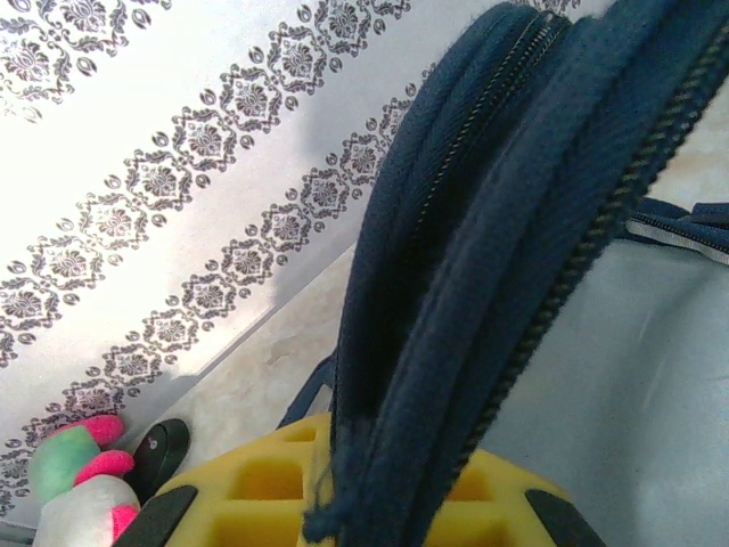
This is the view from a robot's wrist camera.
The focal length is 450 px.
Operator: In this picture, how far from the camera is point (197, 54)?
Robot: 39.7 cm
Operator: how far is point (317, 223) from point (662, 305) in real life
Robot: 37.5 cm
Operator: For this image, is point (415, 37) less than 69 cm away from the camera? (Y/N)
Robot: Y
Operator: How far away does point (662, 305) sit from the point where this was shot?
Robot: 23.3 cm
